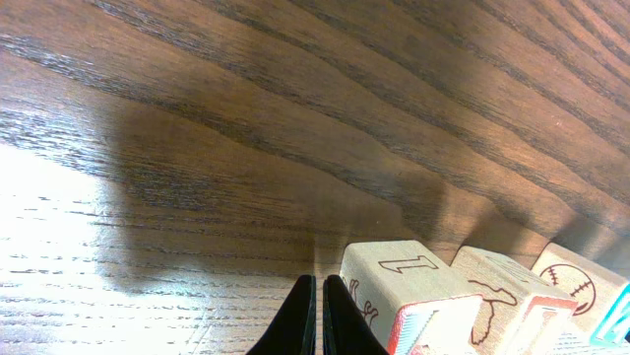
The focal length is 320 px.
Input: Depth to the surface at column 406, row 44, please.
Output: about 3.5 in
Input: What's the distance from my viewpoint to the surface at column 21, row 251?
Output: about 2.8 in
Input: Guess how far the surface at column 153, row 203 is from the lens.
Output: about 3.1 in
